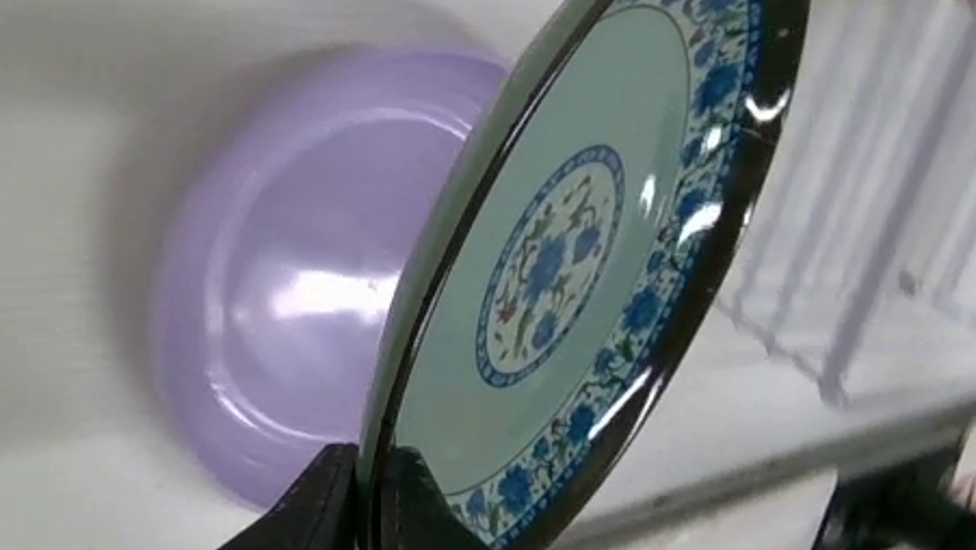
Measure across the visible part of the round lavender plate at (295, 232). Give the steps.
True size: about 16.3 cm
Opposite edges: (208, 468), (379, 51)
Apparent size = sqrt((379 - 208)^2 + (468 - 51)^2) = 451 px
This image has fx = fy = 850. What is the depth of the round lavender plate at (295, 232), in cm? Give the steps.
Distance from the camera = focal length * true size / apparent size = 850 * 16.3 / 451 = 30.7 cm
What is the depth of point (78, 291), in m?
0.286
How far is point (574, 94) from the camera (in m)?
0.142
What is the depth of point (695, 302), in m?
0.225
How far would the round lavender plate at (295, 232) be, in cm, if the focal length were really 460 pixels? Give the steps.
Distance from the camera = focal length * true size / apparent size = 460 * 16.3 / 451 = 16.6 cm
